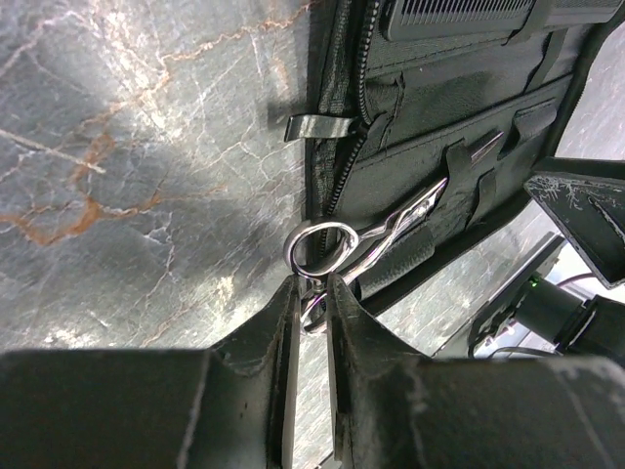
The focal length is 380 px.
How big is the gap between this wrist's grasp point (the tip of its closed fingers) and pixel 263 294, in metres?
0.022

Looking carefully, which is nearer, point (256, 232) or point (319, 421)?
point (256, 232)

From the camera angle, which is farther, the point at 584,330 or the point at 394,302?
the point at 584,330

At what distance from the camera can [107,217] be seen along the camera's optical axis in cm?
9.8

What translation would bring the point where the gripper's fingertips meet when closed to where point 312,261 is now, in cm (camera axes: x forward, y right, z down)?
(1.0, -0.1, -0.8)

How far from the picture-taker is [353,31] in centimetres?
10.1

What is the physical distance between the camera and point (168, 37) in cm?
8.6

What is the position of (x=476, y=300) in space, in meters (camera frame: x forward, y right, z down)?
(0.388, 0.161, 0.066)

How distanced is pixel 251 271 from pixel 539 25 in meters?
0.161

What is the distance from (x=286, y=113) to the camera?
11.9cm

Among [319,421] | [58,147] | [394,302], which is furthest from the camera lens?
[319,421]

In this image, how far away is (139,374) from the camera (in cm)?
3.3

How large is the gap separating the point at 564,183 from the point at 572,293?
0.960ft

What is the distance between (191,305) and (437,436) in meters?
0.116

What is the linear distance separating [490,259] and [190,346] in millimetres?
294

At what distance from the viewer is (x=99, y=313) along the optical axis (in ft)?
0.359

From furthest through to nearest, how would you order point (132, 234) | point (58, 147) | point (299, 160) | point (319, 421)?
point (319, 421)
point (299, 160)
point (132, 234)
point (58, 147)

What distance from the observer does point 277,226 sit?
141 mm

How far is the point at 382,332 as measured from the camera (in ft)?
0.294

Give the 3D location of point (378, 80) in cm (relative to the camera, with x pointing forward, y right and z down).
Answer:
(12.4, 2.0, -5.1)

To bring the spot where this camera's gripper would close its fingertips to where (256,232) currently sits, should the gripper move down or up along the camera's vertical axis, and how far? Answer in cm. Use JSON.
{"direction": "up", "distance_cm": 2.0}

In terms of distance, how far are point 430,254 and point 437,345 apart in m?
0.198

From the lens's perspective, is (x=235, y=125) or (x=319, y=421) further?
(x=319, y=421)

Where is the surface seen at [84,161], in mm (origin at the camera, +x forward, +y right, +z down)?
(87, -54, -17)

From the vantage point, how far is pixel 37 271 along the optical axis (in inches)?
3.64

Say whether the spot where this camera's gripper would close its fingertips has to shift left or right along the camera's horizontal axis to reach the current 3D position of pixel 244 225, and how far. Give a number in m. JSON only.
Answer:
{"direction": "left", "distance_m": 0.023}
